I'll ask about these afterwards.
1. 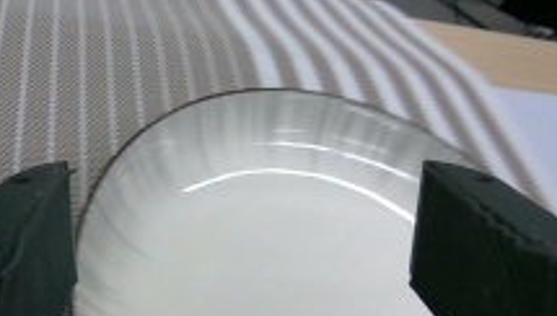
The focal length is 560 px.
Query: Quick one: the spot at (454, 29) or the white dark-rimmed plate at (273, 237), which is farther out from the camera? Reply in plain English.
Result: Between the white dark-rimmed plate at (273, 237) and the spot at (454, 29), the greater distance from the camera belongs to the spot at (454, 29).
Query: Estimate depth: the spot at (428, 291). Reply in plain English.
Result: The spot at (428, 291) sits 101 millimeters from the camera.
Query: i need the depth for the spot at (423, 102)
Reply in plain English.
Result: The spot at (423, 102) sits 322 millimeters from the camera.
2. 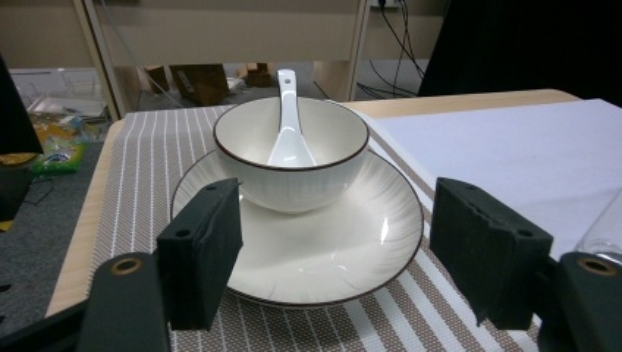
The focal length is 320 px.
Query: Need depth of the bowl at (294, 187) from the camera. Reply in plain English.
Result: From the lens, the bowl at (294, 187) is about 201 millimeters away.
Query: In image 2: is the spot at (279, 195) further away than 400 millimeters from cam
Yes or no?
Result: No
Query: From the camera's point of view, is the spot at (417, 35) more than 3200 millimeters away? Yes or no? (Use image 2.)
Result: No
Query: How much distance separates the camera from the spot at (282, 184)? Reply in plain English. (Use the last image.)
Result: The camera sees the spot at (282, 184) at a depth of 198 millimeters.
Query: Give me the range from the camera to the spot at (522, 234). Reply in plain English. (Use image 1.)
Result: The distance from the camera to the spot at (522, 234) is 80 millimeters.
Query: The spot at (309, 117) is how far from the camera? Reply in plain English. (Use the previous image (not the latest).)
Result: The spot at (309, 117) appears at a camera distance of 240 millimeters.
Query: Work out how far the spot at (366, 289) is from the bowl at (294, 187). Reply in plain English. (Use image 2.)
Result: The distance from the spot at (366, 289) to the bowl at (294, 187) is 75 millimeters.
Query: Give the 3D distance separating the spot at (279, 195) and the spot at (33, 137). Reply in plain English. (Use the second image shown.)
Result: The spot at (279, 195) and the spot at (33, 137) are 1298 millimeters apart.
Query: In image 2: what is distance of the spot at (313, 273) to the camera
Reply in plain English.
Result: The photo places the spot at (313, 273) at a depth of 214 millimeters.
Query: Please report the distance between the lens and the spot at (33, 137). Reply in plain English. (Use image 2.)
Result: The spot at (33, 137) appears at a camera distance of 1091 millimeters.
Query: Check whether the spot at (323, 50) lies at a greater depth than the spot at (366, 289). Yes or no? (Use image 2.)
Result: Yes
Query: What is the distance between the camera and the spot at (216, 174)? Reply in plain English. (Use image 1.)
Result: From where the picture was taken, the spot at (216, 174) is about 223 millimeters away.
